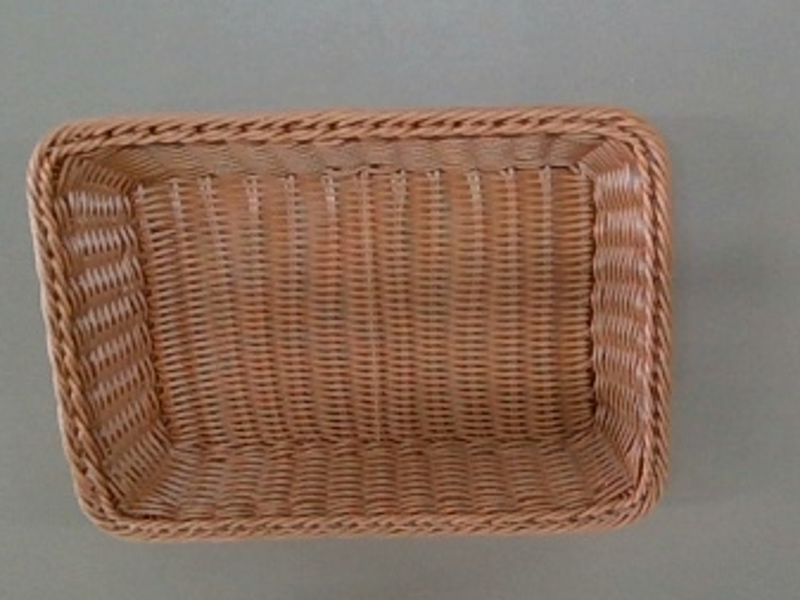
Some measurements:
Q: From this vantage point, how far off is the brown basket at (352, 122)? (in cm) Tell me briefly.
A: From the lens, the brown basket at (352, 122) is about 48.3 cm away.
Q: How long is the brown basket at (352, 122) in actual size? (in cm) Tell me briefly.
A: The estimate for the length of the brown basket at (352, 122) is 34.3 cm.
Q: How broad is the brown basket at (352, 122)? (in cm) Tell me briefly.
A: Side to side, the width of the brown basket at (352, 122) is about 23.8 cm.
